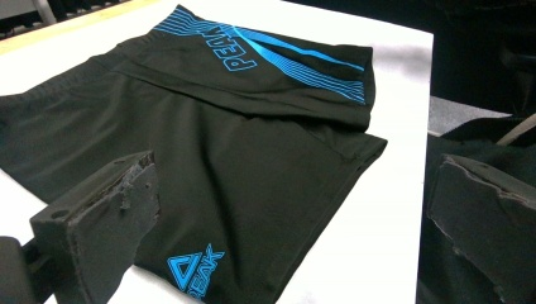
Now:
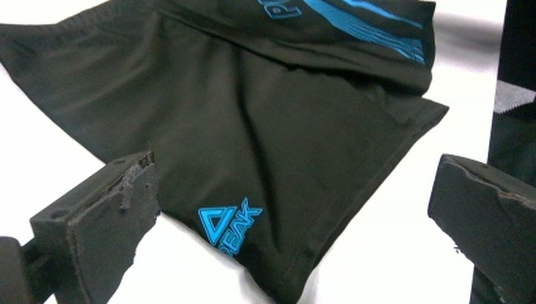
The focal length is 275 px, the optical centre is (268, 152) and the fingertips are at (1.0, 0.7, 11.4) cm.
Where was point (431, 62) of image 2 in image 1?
[372, 100]
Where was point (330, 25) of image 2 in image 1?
[283, 74]
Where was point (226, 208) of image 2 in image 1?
[193, 255]
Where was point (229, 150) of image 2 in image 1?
[194, 199]
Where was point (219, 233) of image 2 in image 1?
[187, 279]
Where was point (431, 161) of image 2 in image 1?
[376, 190]
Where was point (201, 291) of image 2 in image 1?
out of view
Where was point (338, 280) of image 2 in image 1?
out of view
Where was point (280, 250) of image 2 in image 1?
[242, 288]
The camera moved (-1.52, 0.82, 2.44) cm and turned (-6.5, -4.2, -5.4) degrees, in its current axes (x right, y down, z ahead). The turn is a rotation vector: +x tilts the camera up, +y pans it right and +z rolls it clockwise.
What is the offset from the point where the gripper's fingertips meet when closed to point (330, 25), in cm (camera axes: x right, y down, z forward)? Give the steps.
Match in image 1: (283, 74)
Lens distortion: small, but the shift is too small to rely on once the turn is undone
Depth ~ 29.8 cm
Right of the camera = (x - centre x) * depth / focal length = (330 - 268) * 29.8 / 275 = 6.7 cm
Down from the camera = (y - centre y) * depth / focal length = (25 - 152) * 29.8 / 275 = -13.8 cm
Offset = (right, down, depth) - fingertips = (6.7, -13.8, 29.8) - (1.0, 0.7, 11.4) = (5.7, -14.5, 18.4) cm
Is that point where the fingertips would close? no
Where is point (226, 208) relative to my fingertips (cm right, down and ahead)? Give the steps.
Match in image 1: (193, 255)
Lens distortion: small, but the shift is too small to rely on once the turn is undone
Depth ~ 14.8 cm
Right of the camera = (x - centre x) * depth / focal length = (226 - 268) * 14.8 / 275 = -2.3 cm
Down from the camera = (y - centre y) * depth / focal length = (208 - 152) * 14.8 / 275 = 3.0 cm
Offset = (right, down, depth) - fingertips = (-2.3, 3.0, 14.8) - (1.0, 0.7, 11.4) = (-3.3, 2.3, 3.4) cm
Is that point where the fingertips would close? no
